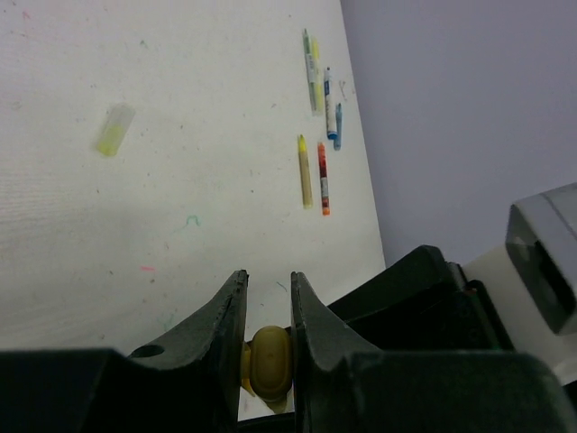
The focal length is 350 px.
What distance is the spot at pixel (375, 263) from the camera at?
73.1 centimetres or so.
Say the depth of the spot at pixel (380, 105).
Around 80.7 centimetres.
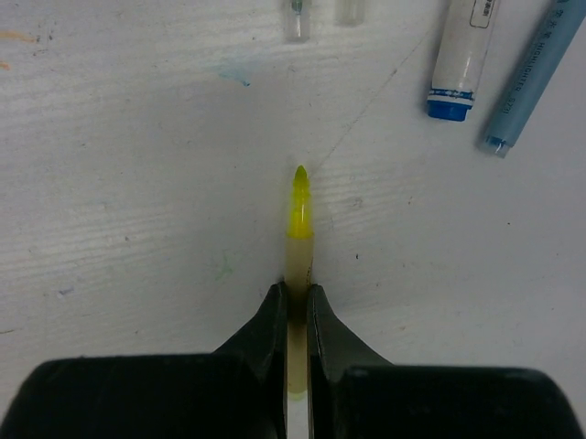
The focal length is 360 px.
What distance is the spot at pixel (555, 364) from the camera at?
18.8 centimetres or so.
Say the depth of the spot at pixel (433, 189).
Around 14.5 centimetres.
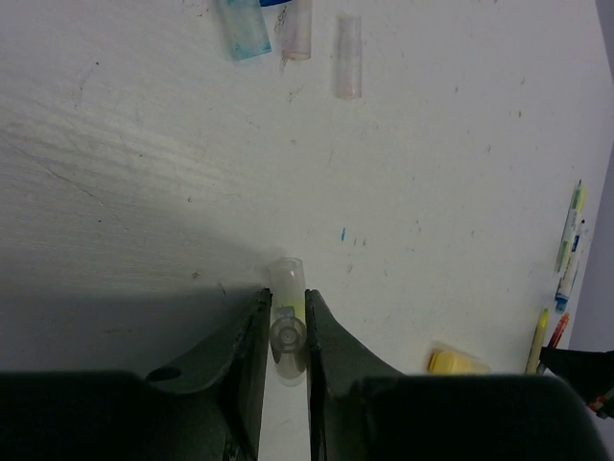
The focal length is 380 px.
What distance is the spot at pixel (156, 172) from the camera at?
11.5 centimetres or so.
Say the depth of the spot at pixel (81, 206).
Around 10.2 centimetres.
